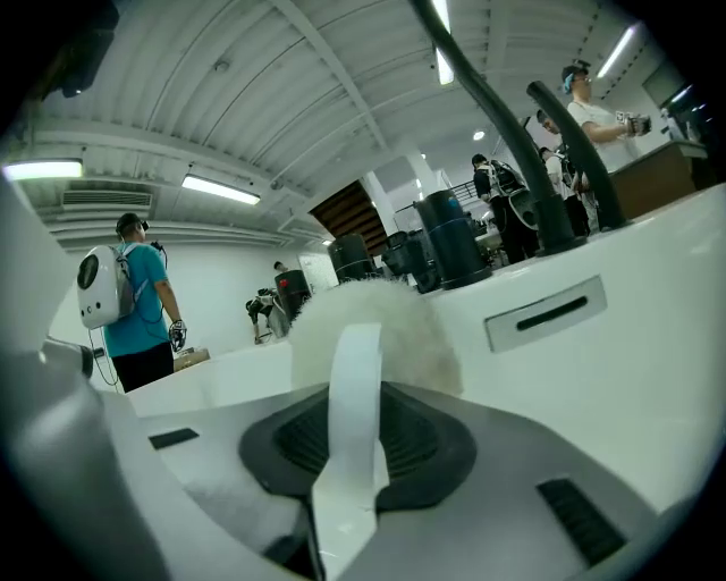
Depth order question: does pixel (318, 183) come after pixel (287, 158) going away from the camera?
Yes.

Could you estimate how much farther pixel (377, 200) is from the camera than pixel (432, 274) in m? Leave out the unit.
0.91

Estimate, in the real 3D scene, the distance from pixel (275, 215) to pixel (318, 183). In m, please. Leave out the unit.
1.11

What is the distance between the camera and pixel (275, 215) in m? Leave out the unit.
3.02

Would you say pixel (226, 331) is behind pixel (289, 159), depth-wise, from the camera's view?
Yes.

